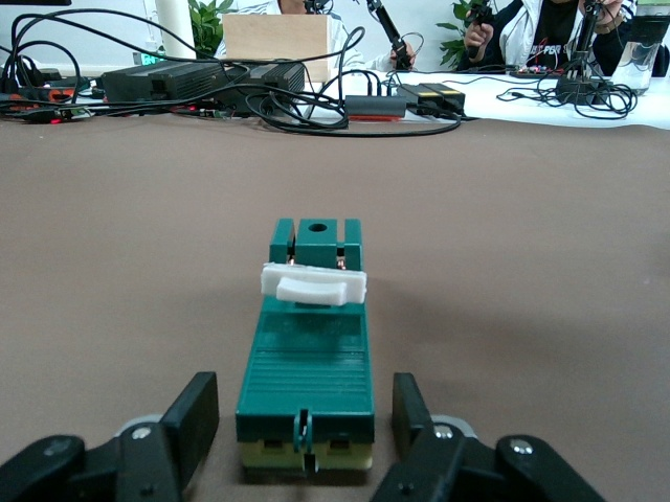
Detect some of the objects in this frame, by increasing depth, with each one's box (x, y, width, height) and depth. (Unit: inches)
1. green terminal block: [236, 219, 138, 252]; 4.9 in
2. black power adapter: [397, 84, 68, 31]; 25.7 in

